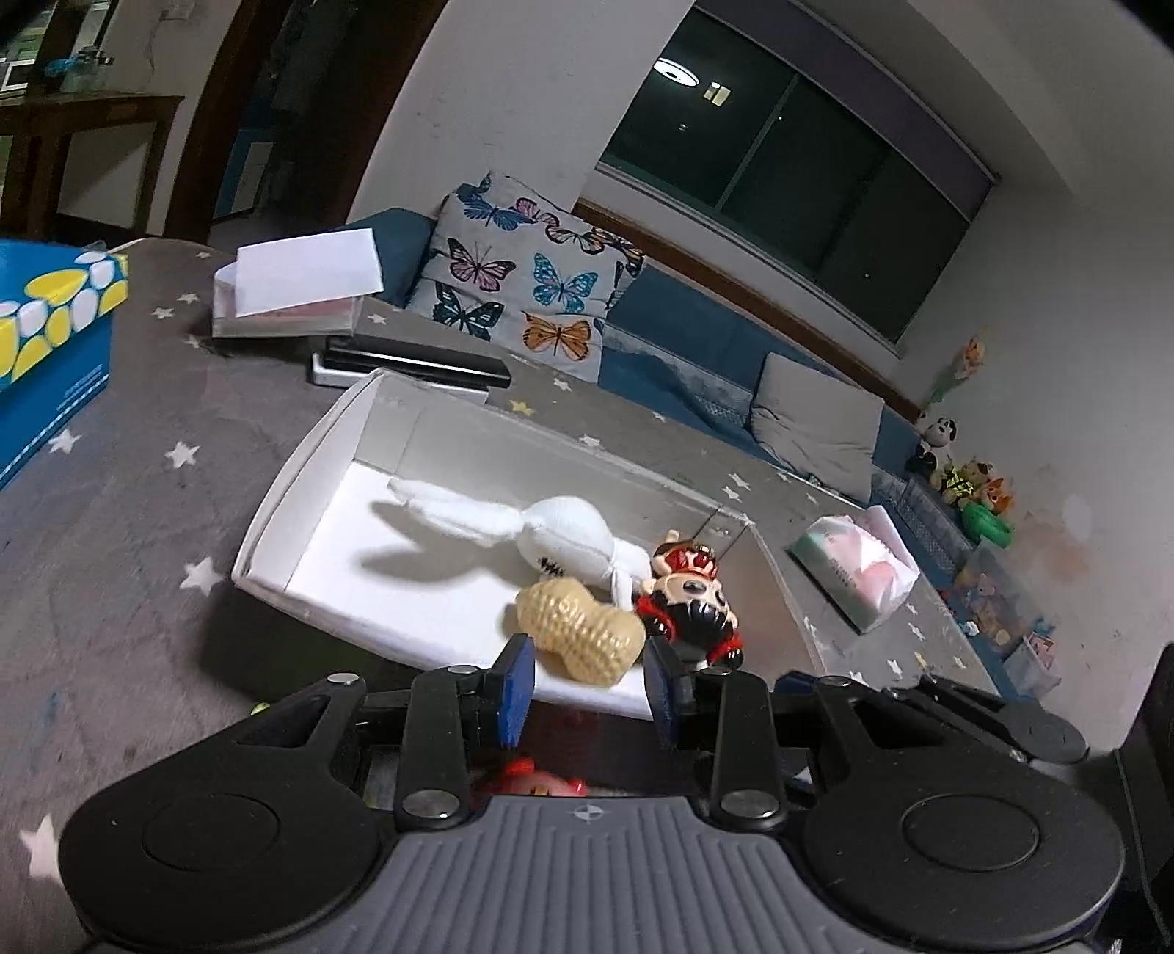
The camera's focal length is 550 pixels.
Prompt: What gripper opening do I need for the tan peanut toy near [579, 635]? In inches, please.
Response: 1.5in

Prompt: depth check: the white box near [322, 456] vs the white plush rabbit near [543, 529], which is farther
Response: The white plush rabbit

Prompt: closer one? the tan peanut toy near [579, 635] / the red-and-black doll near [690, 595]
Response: The tan peanut toy

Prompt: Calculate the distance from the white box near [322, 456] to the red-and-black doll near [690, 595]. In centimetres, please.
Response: 21.2cm

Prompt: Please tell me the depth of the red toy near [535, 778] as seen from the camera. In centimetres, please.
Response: 20.8cm

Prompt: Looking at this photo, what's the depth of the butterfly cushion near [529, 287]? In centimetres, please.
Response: 151.9cm

